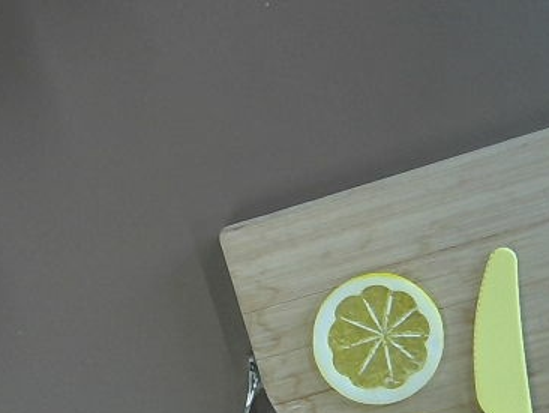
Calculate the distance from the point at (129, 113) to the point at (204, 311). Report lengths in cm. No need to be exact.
10
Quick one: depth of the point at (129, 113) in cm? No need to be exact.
34
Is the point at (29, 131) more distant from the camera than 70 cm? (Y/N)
N
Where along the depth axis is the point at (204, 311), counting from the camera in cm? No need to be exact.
33
